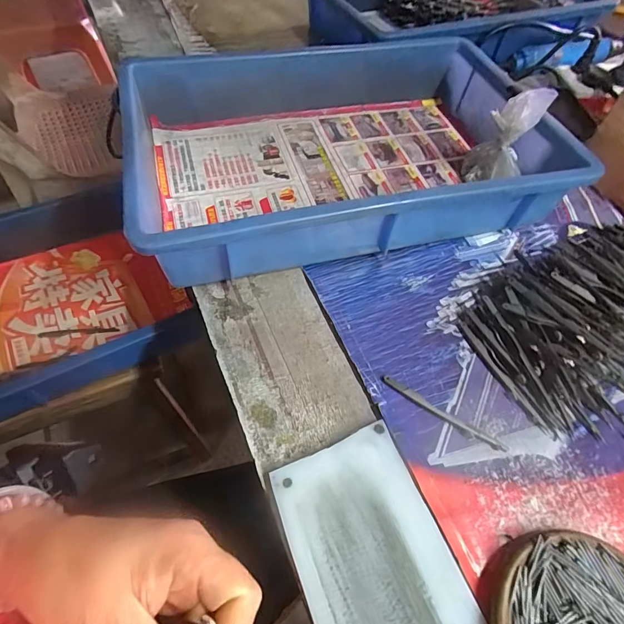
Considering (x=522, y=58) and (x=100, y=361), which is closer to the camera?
(x=100, y=361)

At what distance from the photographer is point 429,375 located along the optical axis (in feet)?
1.073

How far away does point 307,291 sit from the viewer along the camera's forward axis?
14.57 inches

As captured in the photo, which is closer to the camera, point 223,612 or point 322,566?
point 223,612

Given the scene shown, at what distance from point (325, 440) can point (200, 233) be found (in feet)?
0.593

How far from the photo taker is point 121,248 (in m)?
0.614

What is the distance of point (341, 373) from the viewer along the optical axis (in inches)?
12.80

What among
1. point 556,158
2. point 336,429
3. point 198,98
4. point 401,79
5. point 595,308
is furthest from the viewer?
point 401,79

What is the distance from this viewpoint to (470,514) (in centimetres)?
26.7

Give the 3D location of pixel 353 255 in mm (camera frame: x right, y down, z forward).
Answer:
(42, -56, 391)

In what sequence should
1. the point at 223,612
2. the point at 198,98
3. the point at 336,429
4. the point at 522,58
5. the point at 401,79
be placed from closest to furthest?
the point at 223,612 → the point at 336,429 → the point at 198,98 → the point at 401,79 → the point at 522,58

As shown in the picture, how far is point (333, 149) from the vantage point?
1.613ft

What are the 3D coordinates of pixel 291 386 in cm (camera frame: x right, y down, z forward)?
(-1.6, 6.0, 31.5)

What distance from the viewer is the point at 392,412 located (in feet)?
0.998

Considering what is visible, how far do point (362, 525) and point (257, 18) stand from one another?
92.0 centimetres

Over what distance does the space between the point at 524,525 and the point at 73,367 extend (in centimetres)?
44.8

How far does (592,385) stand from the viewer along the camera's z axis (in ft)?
0.997

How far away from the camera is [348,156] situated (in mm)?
485

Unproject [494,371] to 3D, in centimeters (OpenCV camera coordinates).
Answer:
(15.3, 5.0, 33.1)

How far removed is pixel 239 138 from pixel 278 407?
0.355 meters

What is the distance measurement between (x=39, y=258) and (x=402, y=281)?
1.792 feet

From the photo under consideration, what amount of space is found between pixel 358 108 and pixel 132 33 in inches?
16.82

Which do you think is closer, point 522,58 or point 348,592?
point 348,592
